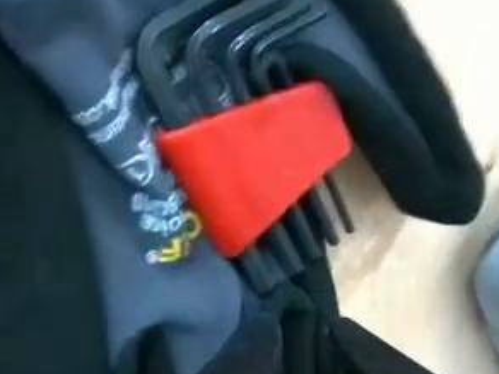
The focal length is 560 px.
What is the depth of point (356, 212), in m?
0.146
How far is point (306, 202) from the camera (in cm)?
12.1
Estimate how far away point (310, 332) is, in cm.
12.5
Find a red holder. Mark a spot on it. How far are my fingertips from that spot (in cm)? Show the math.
Where the fingertips would meet: pixel (300, 337), depth ≈ 11.0 cm
Red holder: pixel (250, 156), depth ≈ 10.8 cm
Forward = object depth - fingertip depth = 10.8 - 11.0 = -0.2 cm
Right of the fingertips ≈ -1.0 cm
Down from the fingertips ≈ -3.6 cm
Straight-line distance = √(forward² + right² + down²) = √((-0.2)² + (-1.0)² + (-3.6)²) = 3.7 cm
